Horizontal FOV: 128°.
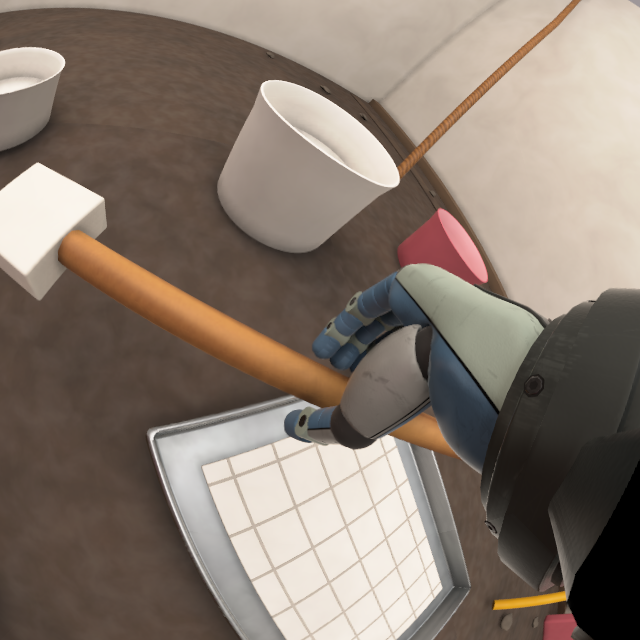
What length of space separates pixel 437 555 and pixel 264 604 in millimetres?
393

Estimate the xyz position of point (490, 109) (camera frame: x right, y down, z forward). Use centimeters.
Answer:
(111.9, -138.1, 127.9)

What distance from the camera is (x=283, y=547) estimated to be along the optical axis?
285 millimetres

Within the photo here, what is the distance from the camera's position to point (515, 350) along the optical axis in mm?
50

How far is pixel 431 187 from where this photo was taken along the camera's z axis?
1588mm

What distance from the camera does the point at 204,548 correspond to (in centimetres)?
24.0

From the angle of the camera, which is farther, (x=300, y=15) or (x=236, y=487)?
(x=300, y=15)

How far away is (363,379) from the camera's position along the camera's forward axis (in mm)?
83

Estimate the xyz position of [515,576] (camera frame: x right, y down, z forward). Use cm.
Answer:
(72.1, 94.5, 56.5)

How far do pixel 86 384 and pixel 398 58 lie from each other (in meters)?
2.628

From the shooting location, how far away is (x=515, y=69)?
3.435 feet

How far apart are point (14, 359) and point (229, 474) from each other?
0.992 ft

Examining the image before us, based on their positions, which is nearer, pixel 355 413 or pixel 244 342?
pixel 355 413

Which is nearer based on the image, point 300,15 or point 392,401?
point 392,401

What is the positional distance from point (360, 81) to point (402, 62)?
39.8cm

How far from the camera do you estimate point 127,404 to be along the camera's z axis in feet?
0.889

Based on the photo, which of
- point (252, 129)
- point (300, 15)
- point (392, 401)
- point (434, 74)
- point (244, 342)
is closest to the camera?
point (392, 401)

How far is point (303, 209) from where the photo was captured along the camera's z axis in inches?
16.75

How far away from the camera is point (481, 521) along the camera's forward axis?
56.5 cm

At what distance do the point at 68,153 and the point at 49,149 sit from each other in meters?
0.048

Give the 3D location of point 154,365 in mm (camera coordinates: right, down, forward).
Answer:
(-205, 56, 311)

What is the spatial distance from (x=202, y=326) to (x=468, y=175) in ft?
6.385

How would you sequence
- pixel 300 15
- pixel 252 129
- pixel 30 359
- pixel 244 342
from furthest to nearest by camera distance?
1. pixel 300 15
2. pixel 252 129
3. pixel 30 359
4. pixel 244 342
